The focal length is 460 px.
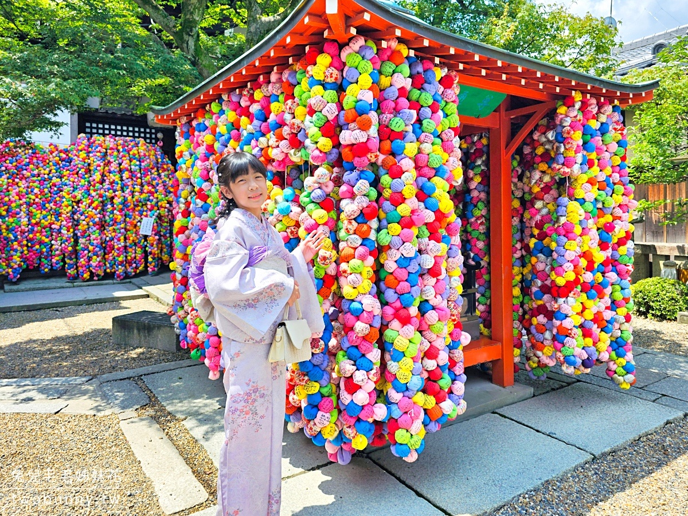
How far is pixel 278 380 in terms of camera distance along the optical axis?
224 cm

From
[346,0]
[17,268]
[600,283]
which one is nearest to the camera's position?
[346,0]

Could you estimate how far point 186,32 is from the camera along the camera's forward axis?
7.41m

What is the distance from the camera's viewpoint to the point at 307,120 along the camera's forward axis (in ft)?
8.75

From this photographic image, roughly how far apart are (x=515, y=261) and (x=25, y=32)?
8541 millimetres

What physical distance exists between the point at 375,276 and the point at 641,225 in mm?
7503

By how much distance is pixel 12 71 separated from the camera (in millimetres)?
6559

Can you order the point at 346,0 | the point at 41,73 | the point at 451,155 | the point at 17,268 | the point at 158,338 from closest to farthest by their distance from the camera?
1. the point at 346,0
2. the point at 451,155
3. the point at 158,338
4. the point at 41,73
5. the point at 17,268

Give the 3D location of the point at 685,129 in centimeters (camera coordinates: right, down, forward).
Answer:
(513, -192, 694)

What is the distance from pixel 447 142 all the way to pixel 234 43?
8.02m

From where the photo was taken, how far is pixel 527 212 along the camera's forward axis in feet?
13.7

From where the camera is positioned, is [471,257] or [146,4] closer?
[471,257]

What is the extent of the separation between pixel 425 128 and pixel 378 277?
928 millimetres

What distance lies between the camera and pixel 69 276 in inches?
379

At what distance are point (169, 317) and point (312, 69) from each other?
4085mm

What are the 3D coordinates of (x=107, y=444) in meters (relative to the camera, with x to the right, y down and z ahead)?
(-1.67, 1.32, 3.27)

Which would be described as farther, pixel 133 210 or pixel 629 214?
pixel 133 210

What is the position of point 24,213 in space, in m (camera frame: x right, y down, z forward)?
(-6.31, -0.88, 9.13)

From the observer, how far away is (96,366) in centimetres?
504

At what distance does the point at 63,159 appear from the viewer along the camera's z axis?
31.2 ft

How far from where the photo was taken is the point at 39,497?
262cm

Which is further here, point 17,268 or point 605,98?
point 17,268

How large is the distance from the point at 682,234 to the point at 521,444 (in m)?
6.35
